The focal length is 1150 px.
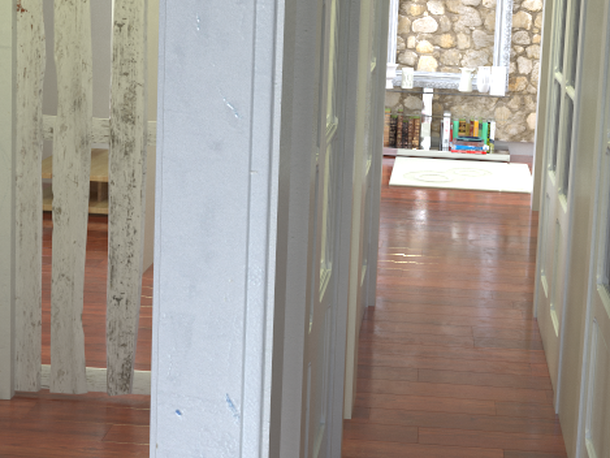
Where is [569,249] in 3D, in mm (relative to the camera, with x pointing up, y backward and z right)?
(-78, -4274, 985)

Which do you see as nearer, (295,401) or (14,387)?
(295,401)

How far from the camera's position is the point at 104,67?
25.6 ft

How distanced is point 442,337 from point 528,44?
4.78 m

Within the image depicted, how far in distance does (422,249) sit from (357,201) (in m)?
2.56

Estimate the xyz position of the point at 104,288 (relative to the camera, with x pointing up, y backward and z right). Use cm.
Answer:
(-28, -581, -97)

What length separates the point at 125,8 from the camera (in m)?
4.12

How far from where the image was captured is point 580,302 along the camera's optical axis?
388cm

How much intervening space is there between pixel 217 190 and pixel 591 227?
2574mm

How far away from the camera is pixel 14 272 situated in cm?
440

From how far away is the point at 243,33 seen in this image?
3.96ft

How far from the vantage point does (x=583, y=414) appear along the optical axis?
372cm

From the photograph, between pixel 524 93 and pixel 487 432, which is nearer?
pixel 487 432

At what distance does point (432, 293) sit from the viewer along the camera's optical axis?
5851 millimetres

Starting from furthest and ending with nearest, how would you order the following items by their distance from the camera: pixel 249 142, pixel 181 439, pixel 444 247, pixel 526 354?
pixel 444 247, pixel 526 354, pixel 181 439, pixel 249 142

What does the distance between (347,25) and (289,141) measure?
7.37ft

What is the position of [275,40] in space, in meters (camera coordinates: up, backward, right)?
(0.20, -1.23, -0.03)

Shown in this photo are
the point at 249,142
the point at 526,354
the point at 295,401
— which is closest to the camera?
the point at 249,142

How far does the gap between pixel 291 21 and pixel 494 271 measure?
16.7 ft

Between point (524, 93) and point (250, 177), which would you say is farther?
point (524, 93)

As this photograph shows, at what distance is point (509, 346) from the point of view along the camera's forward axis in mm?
5129

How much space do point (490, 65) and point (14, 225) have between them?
589 cm

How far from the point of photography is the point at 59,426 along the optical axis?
4.26 meters
